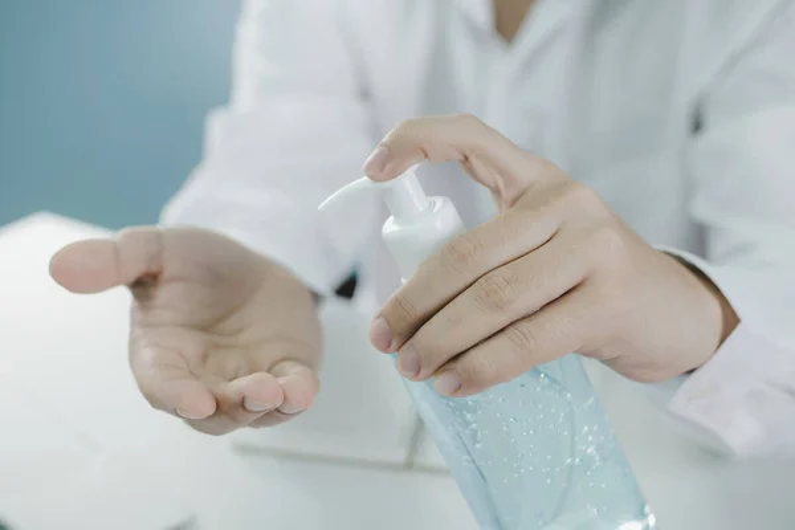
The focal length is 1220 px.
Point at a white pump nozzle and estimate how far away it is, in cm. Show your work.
Pixel: (408, 219)
Opposite edges: (353, 182), (444, 243)
Apparent size = √((444 - 353)² + (243 - 182)²) = 110 px
True size ≈ 4.0 cm
Distance from the camera = focal length × true size / apparent size = 1220 × 4.0 / 110 = 44.4 cm
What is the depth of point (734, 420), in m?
0.558
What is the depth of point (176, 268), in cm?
55.3
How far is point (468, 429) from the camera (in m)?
0.484
